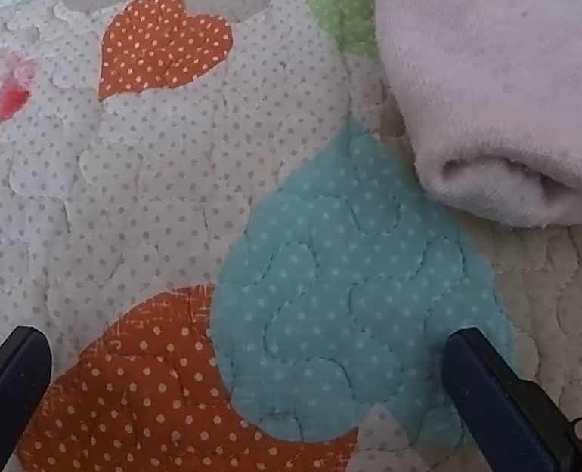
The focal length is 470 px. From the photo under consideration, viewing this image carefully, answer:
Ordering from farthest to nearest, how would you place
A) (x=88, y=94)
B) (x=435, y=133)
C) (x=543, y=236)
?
1. (x=88, y=94)
2. (x=543, y=236)
3. (x=435, y=133)

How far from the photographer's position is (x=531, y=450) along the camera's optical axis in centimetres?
6.9

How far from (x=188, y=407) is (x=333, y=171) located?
0.08m

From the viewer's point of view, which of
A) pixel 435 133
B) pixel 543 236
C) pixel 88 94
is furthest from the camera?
pixel 88 94

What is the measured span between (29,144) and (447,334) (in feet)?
0.48

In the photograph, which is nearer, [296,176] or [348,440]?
[348,440]

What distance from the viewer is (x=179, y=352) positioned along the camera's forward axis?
116 mm

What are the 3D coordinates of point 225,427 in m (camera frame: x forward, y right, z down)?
(0.109, -0.016, 0.048)

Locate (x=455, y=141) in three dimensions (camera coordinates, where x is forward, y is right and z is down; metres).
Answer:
(0.099, 0.038, -0.021)

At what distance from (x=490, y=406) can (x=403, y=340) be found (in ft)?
0.12

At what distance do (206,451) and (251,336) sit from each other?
0.03 m

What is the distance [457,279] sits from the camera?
12.5 centimetres

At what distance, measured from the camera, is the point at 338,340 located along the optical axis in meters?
0.12

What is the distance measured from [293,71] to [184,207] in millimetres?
64

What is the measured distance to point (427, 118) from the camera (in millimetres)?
108

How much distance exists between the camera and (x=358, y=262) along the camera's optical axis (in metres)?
0.13

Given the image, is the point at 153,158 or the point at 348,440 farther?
the point at 153,158

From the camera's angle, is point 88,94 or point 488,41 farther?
point 88,94

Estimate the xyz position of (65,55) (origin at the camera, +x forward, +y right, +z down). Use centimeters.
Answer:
(16.0, -9.0, -7.2)

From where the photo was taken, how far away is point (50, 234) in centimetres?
12.6

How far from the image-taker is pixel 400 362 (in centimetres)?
11.6

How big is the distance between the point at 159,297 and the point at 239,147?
53mm

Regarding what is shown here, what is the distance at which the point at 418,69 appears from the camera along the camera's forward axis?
0.386 feet
